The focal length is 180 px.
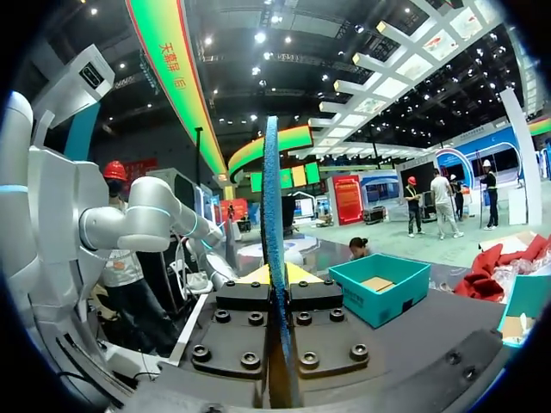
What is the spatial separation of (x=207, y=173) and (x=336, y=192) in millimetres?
5816

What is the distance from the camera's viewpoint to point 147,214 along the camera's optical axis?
344 millimetres

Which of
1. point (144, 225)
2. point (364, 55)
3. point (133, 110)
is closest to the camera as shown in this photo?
point (144, 225)

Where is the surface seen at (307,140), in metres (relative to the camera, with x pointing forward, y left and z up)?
(7.781, -1.337, 2.575)

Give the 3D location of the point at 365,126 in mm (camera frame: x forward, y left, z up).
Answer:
(7850, -4362, 3562)

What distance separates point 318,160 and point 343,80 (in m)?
4.05

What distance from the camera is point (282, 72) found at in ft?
16.88

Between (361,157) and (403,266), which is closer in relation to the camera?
(403,266)

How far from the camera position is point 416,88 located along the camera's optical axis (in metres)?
4.92

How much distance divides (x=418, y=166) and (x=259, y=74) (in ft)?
22.60

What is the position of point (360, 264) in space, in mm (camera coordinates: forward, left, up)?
(810, -415, -333)

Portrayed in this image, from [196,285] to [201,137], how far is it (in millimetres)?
6642

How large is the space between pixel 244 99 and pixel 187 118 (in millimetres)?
2327

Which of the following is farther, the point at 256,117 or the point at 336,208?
the point at 336,208

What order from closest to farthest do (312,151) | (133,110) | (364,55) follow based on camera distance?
(364,55) → (133,110) → (312,151)

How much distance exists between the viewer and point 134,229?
1.057 ft

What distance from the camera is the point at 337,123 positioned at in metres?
7.27

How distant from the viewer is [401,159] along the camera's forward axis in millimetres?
8318

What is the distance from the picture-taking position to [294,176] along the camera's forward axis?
8.37m

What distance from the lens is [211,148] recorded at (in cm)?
729.7

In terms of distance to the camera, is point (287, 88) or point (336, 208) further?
point (336, 208)

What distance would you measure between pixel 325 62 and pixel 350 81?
59.47 inches

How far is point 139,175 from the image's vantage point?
552.7cm
